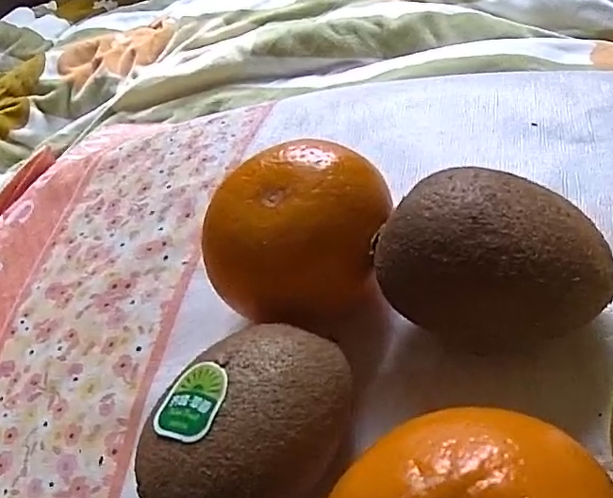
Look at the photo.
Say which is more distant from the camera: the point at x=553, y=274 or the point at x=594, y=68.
I think the point at x=594, y=68.
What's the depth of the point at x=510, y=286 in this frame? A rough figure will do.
It's about 5 in away.
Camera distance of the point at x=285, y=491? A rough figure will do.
About 5 in.
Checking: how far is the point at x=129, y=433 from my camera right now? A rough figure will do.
About 7 in from the camera.
